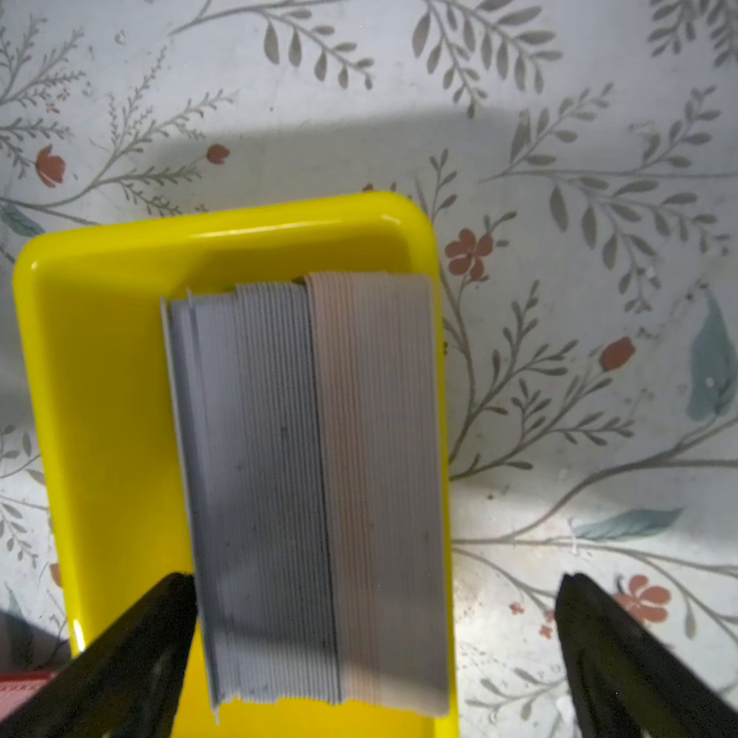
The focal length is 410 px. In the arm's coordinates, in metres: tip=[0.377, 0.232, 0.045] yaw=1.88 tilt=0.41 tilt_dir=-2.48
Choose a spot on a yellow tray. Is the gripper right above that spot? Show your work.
Yellow tray: pixel (94, 278)
Where the gripper would land: (401, 528)
Gap right in the picture ~ -0.066 m
Gap up in the picture ~ 0.068 m
Picture right, in the arm's axes = (cos(yaw), sin(yaw)) = (cos(1.88), sin(1.88)) = (-0.304, 0.953)
Picture up, in the arm's axes = (-sin(yaw), cos(yaw)) = (-0.953, -0.304)
Move = gap right * picture right + gap up * picture up = -0.066 * (-0.304, 0.953) + 0.068 * (-0.953, -0.304) = (-0.045, -0.084) m
Goal = tip + move = (0.377, 0.232) + (-0.045, -0.084) = (0.332, 0.148) m
Distance to move = sqrt((-0.045)**2 + (-0.084)**2) = 0.095 m
Lined up (within 0.02 m)? 0.095 >= 0.02, so no
